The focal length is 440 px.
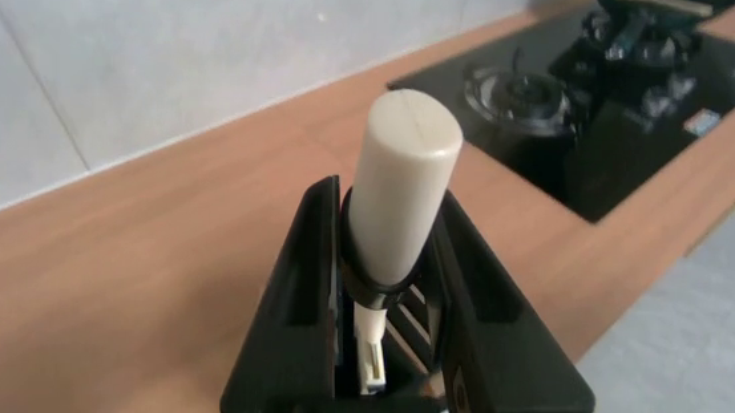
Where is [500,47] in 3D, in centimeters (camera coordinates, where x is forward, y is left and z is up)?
(94.5, -28.0, 34.0)

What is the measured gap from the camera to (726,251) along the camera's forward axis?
1.656 metres

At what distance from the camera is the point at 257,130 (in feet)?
2.295

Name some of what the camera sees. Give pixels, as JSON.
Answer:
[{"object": "knife", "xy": [403, 181]}]

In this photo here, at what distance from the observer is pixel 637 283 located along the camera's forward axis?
0.548 meters

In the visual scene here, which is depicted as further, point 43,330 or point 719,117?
point 719,117

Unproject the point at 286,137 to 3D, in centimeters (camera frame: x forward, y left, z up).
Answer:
(69.8, 13.3, 11.2)

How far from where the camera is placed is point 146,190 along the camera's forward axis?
0.593m

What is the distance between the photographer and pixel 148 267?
0.503m

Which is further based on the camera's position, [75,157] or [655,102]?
[655,102]

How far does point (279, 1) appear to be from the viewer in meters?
0.663

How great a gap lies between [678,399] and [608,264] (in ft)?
3.408

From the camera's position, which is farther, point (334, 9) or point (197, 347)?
point (334, 9)

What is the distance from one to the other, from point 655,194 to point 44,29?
84.1 cm

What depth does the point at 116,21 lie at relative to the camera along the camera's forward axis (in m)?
0.528

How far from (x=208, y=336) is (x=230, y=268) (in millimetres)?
88

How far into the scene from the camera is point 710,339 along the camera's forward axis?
1419 millimetres

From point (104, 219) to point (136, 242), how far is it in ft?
0.218
